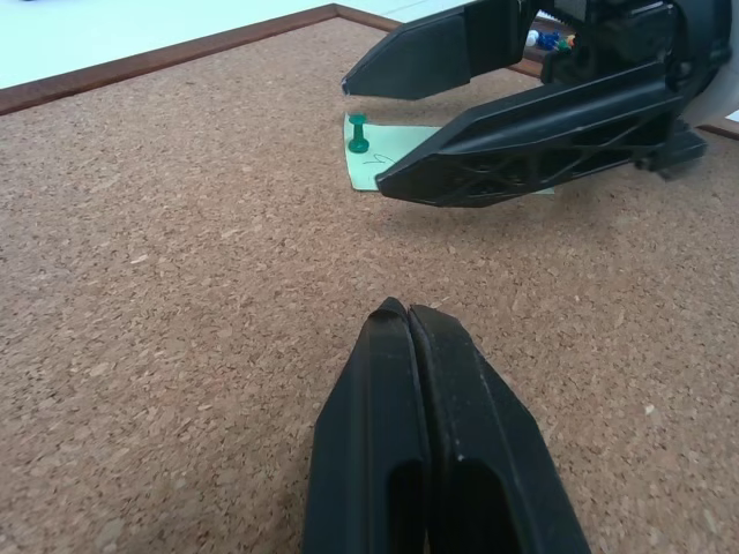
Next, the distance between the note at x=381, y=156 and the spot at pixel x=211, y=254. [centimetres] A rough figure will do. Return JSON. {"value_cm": 8}
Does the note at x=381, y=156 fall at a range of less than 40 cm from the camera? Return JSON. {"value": true}
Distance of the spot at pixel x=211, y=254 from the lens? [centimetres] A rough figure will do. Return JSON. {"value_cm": 13}
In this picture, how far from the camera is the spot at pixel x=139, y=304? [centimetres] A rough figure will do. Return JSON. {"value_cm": 11}
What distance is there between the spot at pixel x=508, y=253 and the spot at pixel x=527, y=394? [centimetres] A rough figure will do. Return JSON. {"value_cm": 5}
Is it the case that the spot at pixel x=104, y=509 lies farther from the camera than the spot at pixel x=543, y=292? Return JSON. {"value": false}
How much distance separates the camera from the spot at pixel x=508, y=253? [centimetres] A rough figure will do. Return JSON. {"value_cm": 14}
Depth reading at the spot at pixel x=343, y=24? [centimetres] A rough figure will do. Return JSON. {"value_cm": 29}
